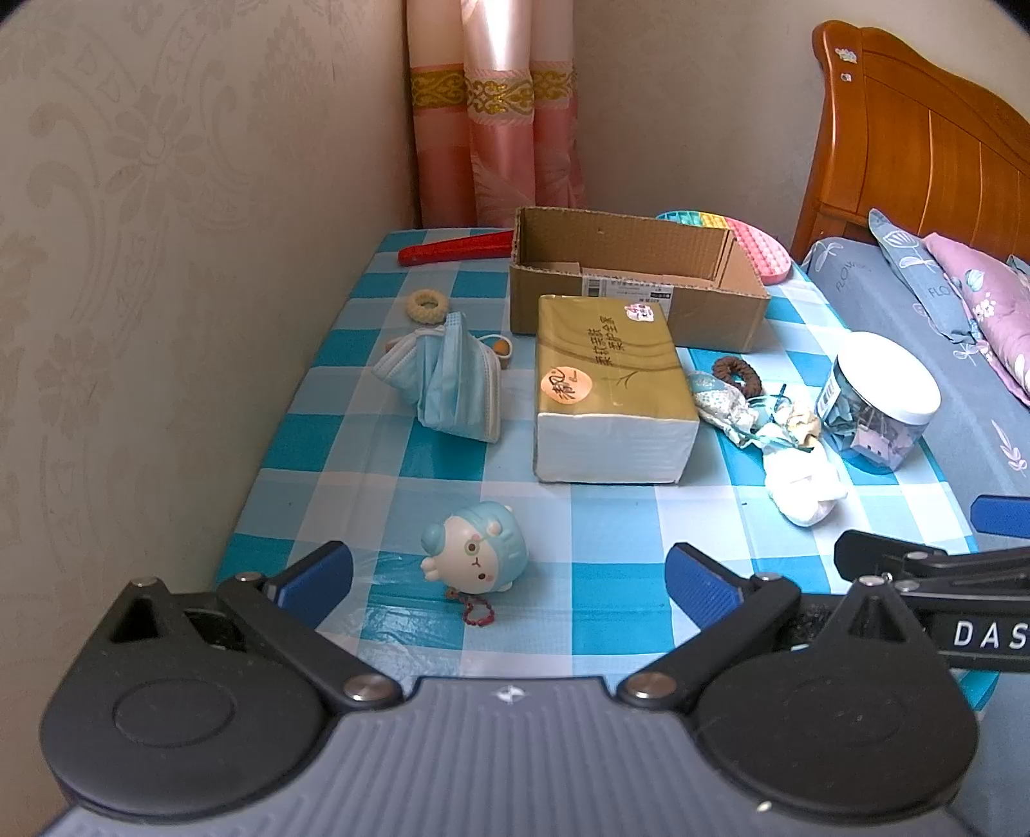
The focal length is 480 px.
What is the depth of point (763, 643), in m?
0.073
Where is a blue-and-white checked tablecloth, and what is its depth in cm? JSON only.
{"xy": [618, 580], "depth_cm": 25.7}
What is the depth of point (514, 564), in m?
0.234
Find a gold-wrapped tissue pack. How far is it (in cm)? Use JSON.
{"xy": [612, 387], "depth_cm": 27.7}
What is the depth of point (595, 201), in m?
1.171
